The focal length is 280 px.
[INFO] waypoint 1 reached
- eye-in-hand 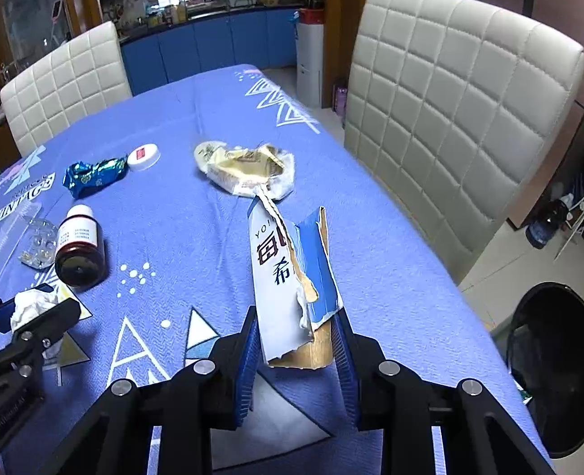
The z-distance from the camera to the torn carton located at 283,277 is 0.10 meters.
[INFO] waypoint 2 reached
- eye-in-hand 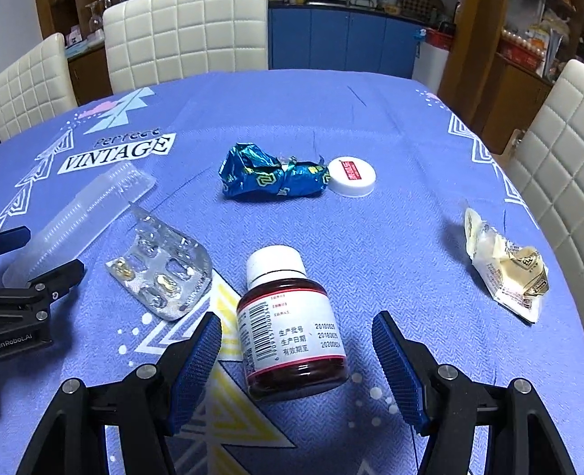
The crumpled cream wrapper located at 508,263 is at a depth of 0.14 meters.
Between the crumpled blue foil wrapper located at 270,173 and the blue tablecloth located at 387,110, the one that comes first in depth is the crumpled blue foil wrapper.
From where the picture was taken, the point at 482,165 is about 0.25 meters away.
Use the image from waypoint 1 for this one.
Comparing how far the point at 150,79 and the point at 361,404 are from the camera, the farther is the point at 150,79.
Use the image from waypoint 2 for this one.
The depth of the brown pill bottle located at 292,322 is 0.10 meters.
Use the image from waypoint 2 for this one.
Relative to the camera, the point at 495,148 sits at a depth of 1.34 meters.
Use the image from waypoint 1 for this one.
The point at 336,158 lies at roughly 0.26 meters from the camera.
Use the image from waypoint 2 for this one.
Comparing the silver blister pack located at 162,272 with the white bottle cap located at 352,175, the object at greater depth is the white bottle cap.
